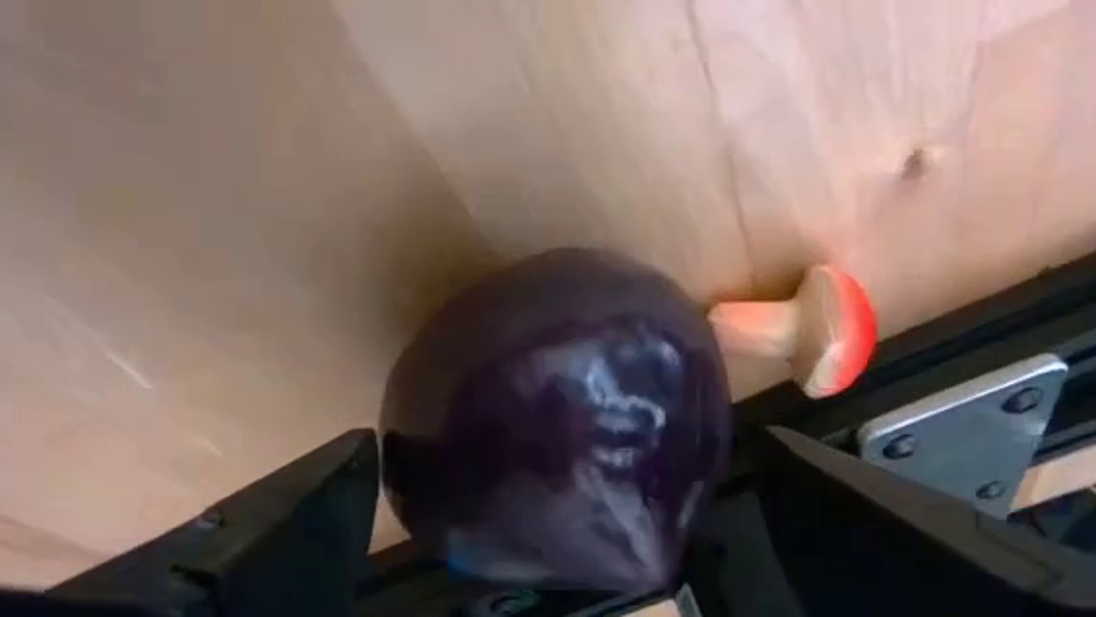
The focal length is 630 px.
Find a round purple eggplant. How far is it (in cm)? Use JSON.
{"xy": [557, 420], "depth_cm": 9.7}
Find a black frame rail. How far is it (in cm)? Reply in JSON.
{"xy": [947, 344], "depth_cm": 16.8}
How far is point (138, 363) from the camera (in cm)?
13.0
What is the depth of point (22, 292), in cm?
11.3
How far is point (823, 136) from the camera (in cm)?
12.2
